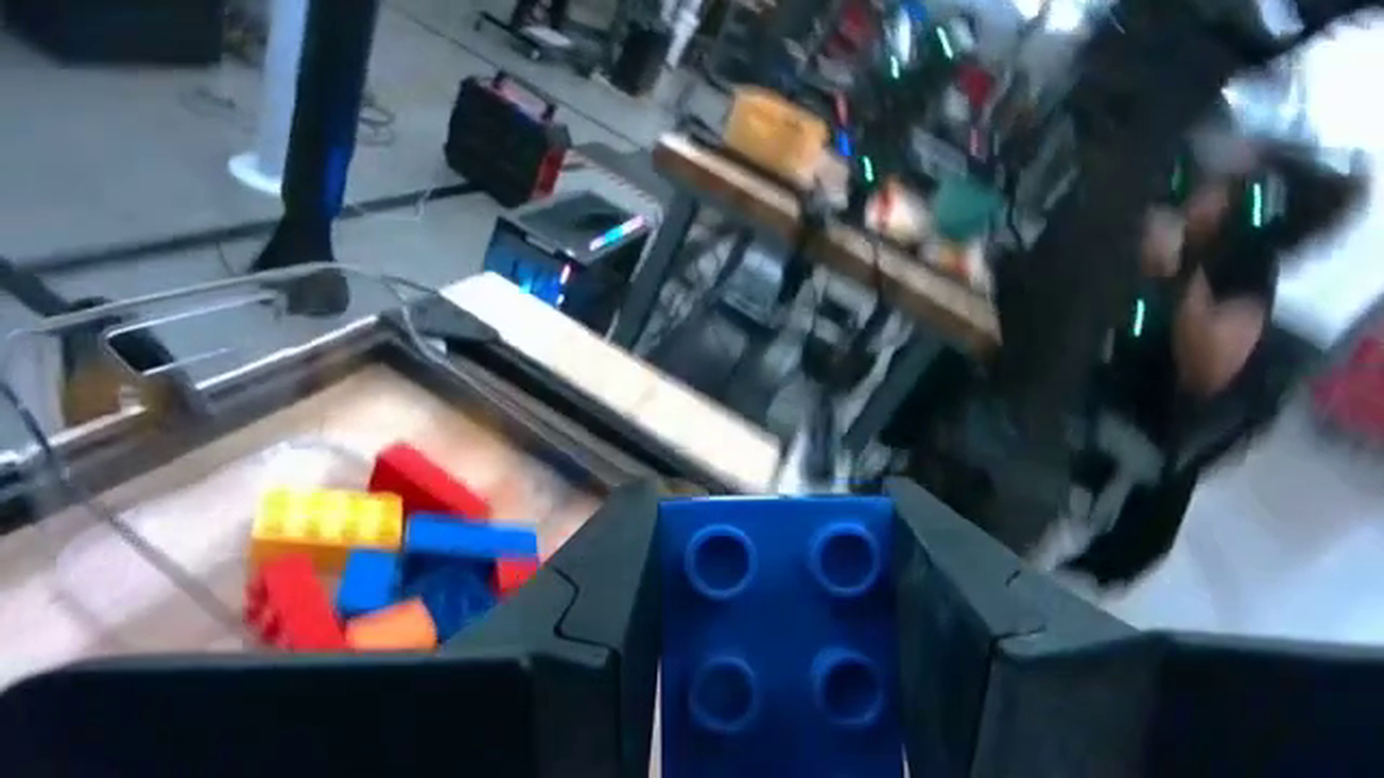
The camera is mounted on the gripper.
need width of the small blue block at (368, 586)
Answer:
0.9 inches
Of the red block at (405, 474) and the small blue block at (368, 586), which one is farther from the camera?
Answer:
The red block
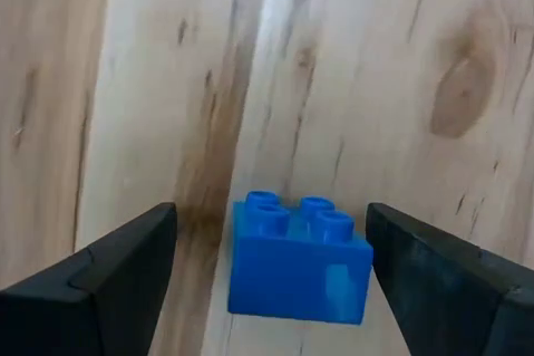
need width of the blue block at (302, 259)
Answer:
1.2 inches
